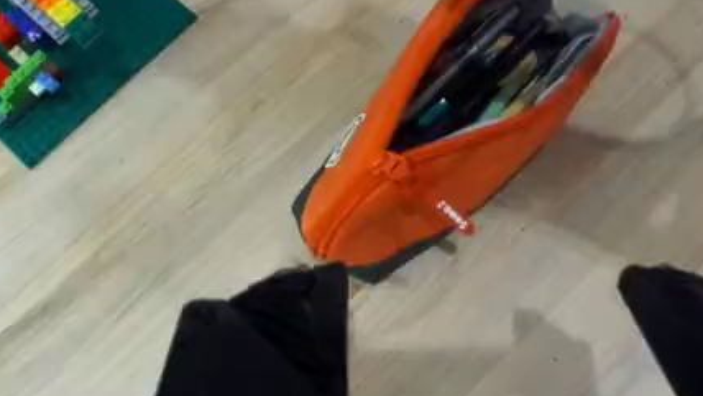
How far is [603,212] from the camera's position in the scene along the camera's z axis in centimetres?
39.3

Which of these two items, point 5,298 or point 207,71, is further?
point 207,71

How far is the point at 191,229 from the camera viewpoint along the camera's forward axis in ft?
1.30

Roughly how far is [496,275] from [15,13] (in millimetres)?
376

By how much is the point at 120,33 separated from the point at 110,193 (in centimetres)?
12.2

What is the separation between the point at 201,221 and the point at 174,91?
10.0 cm

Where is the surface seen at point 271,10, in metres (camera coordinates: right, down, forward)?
(-0.059, -0.138, 0.450)

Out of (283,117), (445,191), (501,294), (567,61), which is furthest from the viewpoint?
(283,117)

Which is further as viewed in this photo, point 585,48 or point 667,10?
point 667,10

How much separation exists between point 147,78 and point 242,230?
13.6 centimetres

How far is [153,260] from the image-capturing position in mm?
390

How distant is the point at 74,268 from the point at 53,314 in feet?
0.10

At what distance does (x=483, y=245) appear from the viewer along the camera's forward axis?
38.8 cm

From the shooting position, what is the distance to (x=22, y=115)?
42.2 centimetres

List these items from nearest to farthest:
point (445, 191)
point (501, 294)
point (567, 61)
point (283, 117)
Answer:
point (445, 191)
point (567, 61)
point (501, 294)
point (283, 117)

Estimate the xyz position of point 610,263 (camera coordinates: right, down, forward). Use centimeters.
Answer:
(16.6, 4.2, 38.2)

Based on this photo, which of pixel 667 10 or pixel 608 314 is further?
pixel 667 10

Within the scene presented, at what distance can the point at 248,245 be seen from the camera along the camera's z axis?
1.286ft

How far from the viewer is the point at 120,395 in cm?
36.3

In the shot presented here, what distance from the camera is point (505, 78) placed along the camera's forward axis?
38.1 centimetres

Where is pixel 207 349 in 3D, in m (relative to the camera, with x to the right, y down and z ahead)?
(-0.029, 0.030, 0.118)

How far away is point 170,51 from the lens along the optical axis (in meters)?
0.44

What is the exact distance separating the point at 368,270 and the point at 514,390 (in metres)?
0.12
